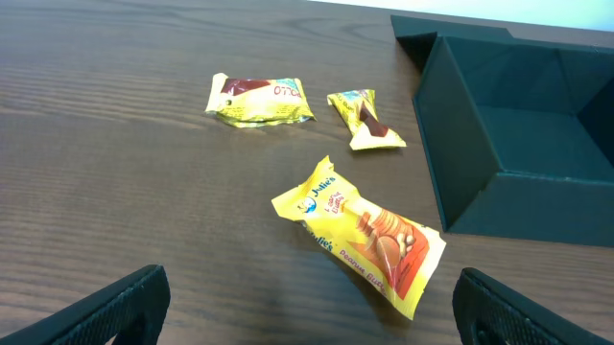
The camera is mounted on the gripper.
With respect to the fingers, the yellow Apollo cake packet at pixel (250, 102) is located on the left.
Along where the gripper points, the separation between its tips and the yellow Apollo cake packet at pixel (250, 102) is 9 inches.
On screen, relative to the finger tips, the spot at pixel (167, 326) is lower.
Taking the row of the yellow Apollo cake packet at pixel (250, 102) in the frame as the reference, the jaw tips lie below it.
